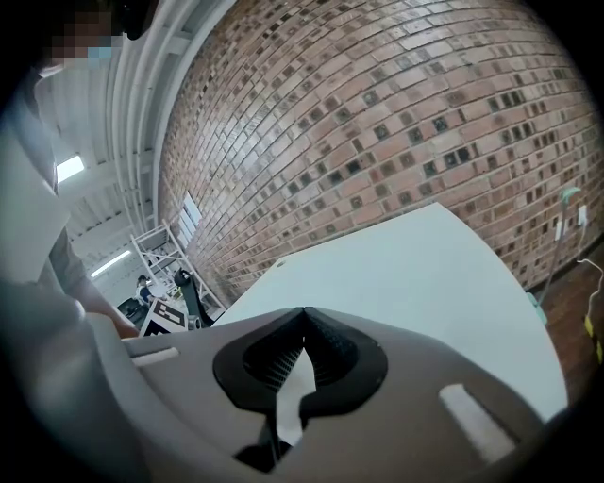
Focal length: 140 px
Prompt: Okay, how far behind the flat white rectangular table at [406, 274] does the point at [195, 219] sit?
Response: Approx. 0.951 metres

Prompt: Okay, how far behind the point at [235, 279] does the point at [182, 250] sit?
Response: Approx. 0.586 metres

Prompt: Okay, how far behind the point at [216, 158] does the point at [206, 201] sit?
Response: Approx. 0.240 metres

Prompt: Find the real distance, not the image one, between the flat white rectangular table at [406, 274] and the point at [206, 201].
Response: Approx. 1.248 metres

Prompt: How far is the point at [195, 219] to the point at [235, 279]?
Response: Approx. 0.712 metres

Prompt: What's the z-distance of the point at [233, 195] from the camera?
Response: Approx. 0.791 metres

Prompt: the camera and the point at [229, 194] more than 0.3 metres apart?
Response: Yes

